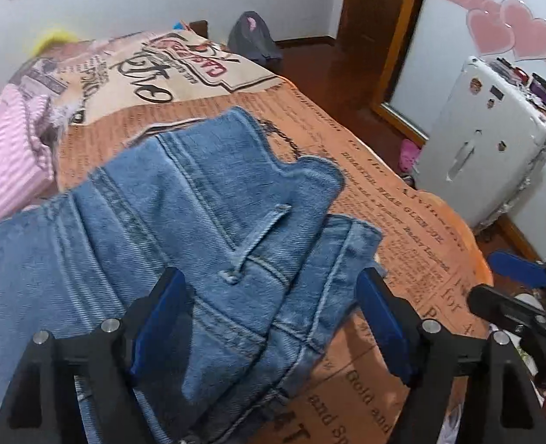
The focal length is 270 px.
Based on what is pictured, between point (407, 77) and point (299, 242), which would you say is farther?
point (407, 77)

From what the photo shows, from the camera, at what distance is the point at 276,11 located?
151.5 centimetres

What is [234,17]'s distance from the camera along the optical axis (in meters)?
1.391

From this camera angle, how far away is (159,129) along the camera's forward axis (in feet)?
1.031

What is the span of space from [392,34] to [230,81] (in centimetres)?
178.3

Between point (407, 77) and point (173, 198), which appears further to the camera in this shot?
point (407, 77)

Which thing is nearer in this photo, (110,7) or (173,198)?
(173,198)

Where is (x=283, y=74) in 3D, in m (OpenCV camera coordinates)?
(0.067, -0.932, 1.511)

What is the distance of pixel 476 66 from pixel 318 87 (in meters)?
1.047

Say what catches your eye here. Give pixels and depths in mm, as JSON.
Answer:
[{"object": "blue denim jeans", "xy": [166, 226], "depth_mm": 131}]

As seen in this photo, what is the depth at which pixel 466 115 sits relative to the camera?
0.641m

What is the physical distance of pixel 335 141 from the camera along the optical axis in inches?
14.46

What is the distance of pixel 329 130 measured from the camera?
15.04 inches

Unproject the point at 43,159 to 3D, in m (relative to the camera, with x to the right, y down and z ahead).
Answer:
(-0.285, -0.071, 0.233)

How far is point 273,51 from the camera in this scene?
55.29 inches

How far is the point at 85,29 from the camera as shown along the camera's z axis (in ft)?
2.866

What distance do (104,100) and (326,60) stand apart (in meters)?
1.888

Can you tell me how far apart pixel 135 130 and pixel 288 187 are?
268 millimetres
